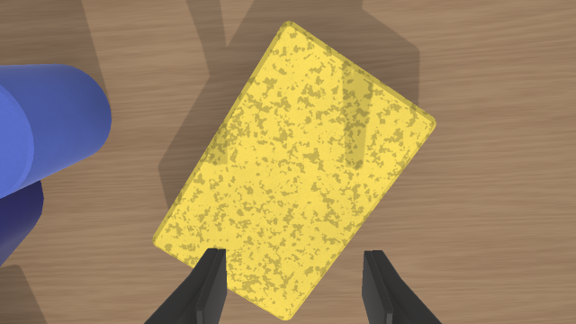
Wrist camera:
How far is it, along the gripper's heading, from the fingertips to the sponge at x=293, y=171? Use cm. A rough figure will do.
3 centimetres

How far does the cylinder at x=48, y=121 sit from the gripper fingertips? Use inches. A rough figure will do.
4 inches

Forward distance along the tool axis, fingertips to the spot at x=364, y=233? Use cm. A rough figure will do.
6 centimetres

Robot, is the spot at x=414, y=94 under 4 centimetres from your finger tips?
no

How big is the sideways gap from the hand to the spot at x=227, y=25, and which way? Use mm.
left: 30 millimetres

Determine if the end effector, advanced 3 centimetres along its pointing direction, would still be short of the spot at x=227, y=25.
yes

